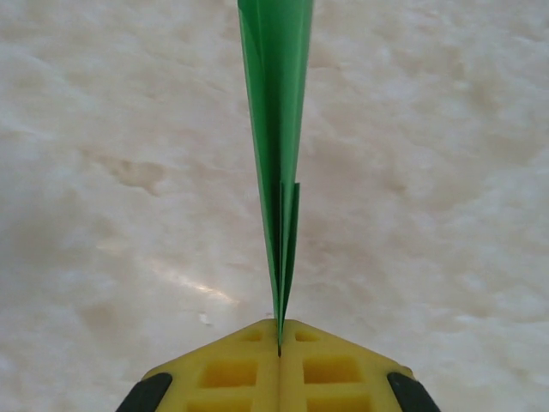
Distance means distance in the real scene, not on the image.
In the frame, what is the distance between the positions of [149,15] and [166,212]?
0.203m

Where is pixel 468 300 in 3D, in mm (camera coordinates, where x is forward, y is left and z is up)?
(268, -155, -73)

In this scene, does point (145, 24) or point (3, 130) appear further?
point (145, 24)

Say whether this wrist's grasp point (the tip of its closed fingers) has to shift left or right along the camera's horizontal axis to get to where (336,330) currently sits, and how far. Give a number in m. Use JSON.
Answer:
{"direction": "right", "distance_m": 0.047}

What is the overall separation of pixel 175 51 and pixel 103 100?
0.081m

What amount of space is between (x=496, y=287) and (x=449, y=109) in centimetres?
16.5

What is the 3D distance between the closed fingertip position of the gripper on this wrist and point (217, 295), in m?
0.174

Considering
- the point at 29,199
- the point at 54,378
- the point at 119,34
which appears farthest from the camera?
the point at 119,34

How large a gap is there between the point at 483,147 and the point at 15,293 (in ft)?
1.343

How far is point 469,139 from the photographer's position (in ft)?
1.012

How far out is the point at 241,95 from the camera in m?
0.309

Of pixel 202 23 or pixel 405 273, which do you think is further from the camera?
pixel 202 23

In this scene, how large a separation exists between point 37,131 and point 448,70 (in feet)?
1.261

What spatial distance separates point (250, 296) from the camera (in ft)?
0.853

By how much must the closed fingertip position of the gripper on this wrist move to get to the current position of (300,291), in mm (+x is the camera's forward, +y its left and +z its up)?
(169, -20, -28)

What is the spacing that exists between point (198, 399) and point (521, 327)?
0.299 metres

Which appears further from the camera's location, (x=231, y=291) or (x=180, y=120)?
(x=180, y=120)

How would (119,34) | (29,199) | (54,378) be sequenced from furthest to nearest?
(119,34)
(29,199)
(54,378)

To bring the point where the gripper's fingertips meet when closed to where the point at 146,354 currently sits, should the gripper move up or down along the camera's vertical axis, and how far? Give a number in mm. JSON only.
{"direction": "down", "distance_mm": 70}

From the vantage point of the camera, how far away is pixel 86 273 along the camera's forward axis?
0.848ft

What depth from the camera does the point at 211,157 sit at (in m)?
0.290

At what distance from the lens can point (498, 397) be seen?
249 millimetres

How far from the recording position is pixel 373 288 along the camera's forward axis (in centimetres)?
26.6

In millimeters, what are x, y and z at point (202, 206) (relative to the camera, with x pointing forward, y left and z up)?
(278, 59, 3)

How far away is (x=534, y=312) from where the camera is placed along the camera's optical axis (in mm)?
268

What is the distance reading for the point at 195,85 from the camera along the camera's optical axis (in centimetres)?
30.9

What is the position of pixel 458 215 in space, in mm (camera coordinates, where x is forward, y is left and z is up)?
(287, -158, -5)
